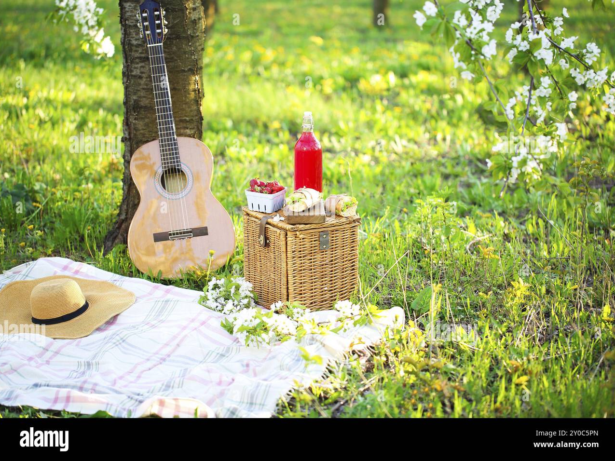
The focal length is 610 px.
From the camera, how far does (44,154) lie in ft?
18.4

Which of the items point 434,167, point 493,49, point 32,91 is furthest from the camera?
point 32,91

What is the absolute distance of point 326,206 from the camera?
3424 millimetres

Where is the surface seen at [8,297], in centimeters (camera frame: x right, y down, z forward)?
(-169, 38, 344)

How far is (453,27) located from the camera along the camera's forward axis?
2461 mm

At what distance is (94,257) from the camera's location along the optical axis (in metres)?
4.19

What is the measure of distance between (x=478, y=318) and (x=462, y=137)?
341 centimetres

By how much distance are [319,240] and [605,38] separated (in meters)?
8.21

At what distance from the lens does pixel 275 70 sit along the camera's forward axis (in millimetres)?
8736

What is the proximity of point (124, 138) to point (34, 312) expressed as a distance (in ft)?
4.46

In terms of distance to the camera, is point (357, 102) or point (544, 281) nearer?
point (544, 281)

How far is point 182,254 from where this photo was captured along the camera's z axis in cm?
389

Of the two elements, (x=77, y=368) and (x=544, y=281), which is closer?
(x=77, y=368)

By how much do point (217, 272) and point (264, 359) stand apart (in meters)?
1.11

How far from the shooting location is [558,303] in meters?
3.25

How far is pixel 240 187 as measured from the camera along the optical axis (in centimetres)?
520

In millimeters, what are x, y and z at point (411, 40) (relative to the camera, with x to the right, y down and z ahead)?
(1917, -3493, 11174)

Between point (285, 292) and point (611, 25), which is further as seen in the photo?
point (611, 25)

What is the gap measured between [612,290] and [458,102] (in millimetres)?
4152

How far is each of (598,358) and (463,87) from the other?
5.32m

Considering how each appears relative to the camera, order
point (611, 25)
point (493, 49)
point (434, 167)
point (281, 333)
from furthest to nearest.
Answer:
point (611, 25)
point (434, 167)
point (281, 333)
point (493, 49)

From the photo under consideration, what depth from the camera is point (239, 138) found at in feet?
21.3

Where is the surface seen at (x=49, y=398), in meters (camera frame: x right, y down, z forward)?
(-1.11, 0.72, 2.61)
